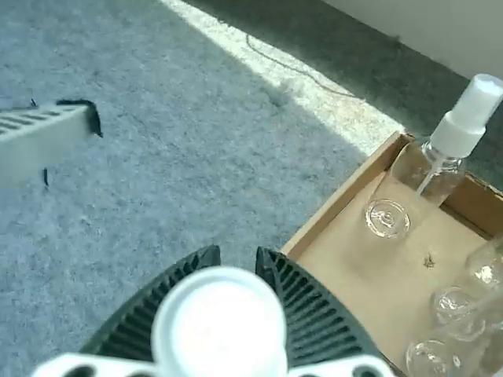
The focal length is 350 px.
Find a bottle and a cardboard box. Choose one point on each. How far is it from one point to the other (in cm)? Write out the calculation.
Bottle: at (427, 170), depth ≈ 21.7 cm
Cardboard box: at (387, 284), depth ≈ 26.7 cm
Gap in the image plane ≈ 8.3 cm
Depth gap = 26.7 - 21.7 = 5.0 cm
Total distance = √(gap in the image plane² + depth gap²) = √(8.3² + 5.0²) = 9.7 cm
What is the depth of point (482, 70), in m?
0.38
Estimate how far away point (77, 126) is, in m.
0.11
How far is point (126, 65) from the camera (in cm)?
38.1
